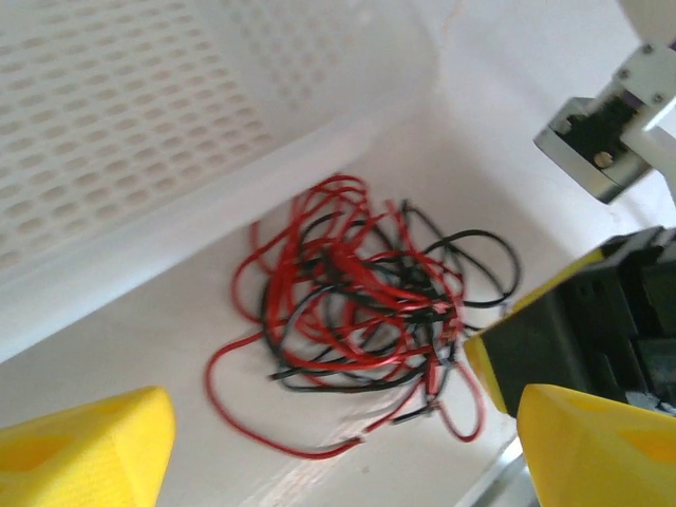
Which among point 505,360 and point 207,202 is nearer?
point 207,202

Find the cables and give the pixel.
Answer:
(364, 306)

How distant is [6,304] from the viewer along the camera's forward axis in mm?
105

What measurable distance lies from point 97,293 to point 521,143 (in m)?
0.34

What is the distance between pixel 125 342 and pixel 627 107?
0.24 meters

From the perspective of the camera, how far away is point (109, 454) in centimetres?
7.1

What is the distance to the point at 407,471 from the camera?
246 mm

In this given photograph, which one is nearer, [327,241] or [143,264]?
[143,264]

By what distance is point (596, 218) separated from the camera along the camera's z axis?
363 millimetres

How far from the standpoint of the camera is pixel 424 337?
0.26m

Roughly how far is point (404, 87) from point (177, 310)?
0.16 m

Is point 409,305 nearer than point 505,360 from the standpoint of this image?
No

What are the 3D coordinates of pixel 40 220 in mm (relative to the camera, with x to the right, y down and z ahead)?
(-143, -16, 197)

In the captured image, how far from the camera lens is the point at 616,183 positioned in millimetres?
163

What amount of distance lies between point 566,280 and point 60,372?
0.725 ft

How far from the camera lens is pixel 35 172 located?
20.1 centimetres

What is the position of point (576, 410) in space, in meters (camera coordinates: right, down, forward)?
(0.044, 0.029, 0.076)

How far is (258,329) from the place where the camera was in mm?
231
